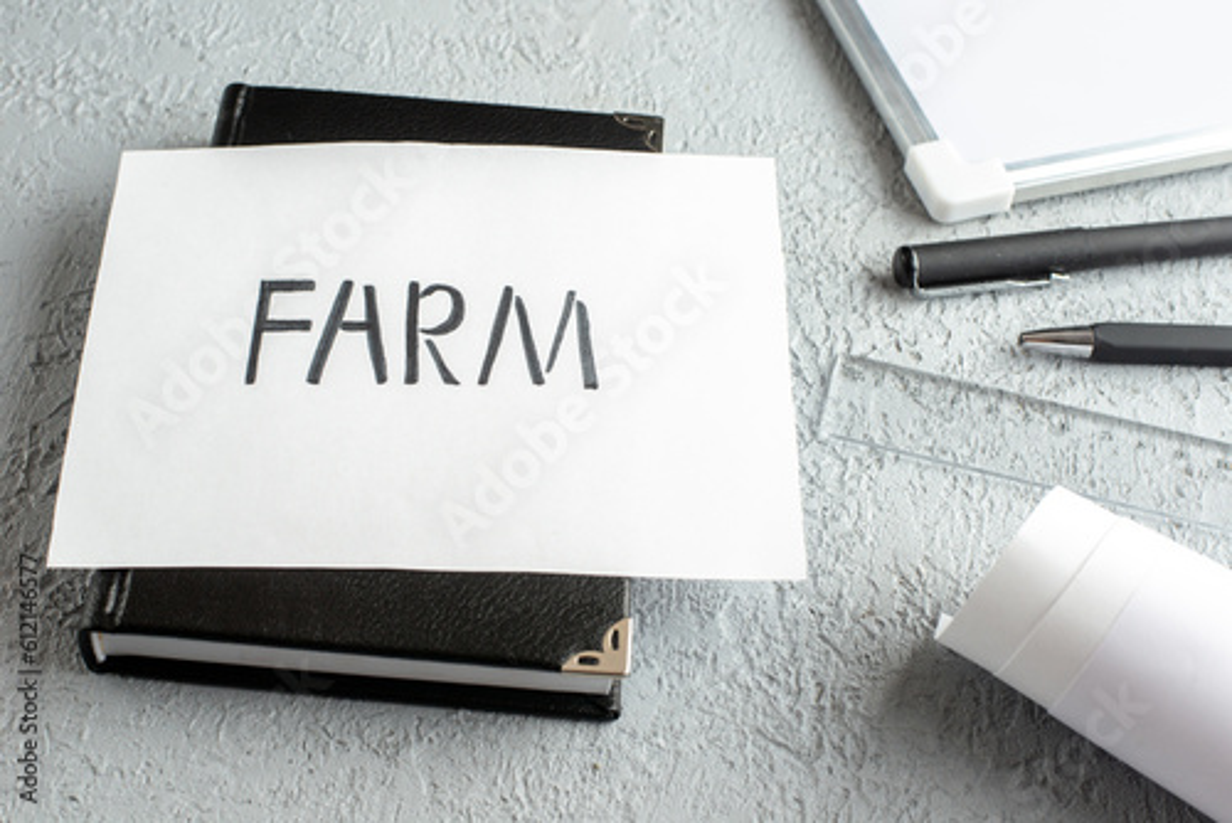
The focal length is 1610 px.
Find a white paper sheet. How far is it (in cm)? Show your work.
Pixel: (434, 447)
Opposite edges: (80, 380), (782, 358)
Size in the image = √((782 − 80)² + (380 − 358)²) = 702 px
Physical size ≈ 19.9 cm
Distance from the camera = focal length × physical size ÷ size in the image = 1610 × 19.9 ÷ 702 = 45.6 cm
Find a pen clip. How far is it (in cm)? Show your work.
Pixel: (989, 284)
Opposite edges: (912, 294), (1068, 277)
Size in the image = √((1068 − 912)² + (294 − 277)²) = 157 px
Physical size ≈ 4.8 cm
Distance from the camera = focal length × physical size ÷ size in the image = 1610 × 4.8 ÷ 157 = 49.2 cm
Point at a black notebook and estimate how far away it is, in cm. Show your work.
Pixel: (383, 607)
Opposite edges: (363, 696), (427, 99)
Size in the image = √((427 − 363)² + (696 − 99)²) = 600 px
Physical size ≈ 15.9 cm
Distance from the camera = focal length × physical size ÷ size in the image = 1610 × 15.9 ÷ 600 = 42.7 cm
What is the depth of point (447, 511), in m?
0.439
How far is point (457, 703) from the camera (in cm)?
42.8
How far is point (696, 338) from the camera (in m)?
0.468
